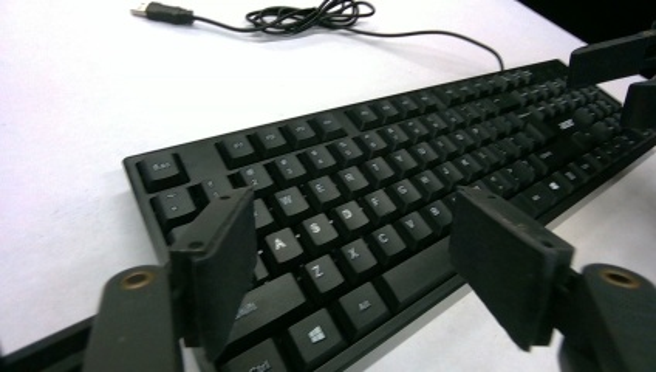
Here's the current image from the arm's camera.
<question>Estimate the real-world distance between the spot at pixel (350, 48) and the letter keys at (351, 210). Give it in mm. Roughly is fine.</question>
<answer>about 201 mm</answer>
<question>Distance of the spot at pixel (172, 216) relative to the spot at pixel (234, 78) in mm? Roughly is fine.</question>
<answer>about 137 mm</answer>
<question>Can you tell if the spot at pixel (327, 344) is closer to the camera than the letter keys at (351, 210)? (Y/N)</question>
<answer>Y</answer>
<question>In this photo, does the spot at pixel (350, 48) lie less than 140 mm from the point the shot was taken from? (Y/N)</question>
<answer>N</answer>
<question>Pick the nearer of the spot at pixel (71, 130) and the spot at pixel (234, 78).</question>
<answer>the spot at pixel (71, 130)</answer>
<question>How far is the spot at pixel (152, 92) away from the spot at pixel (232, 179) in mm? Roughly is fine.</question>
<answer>about 100 mm</answer>
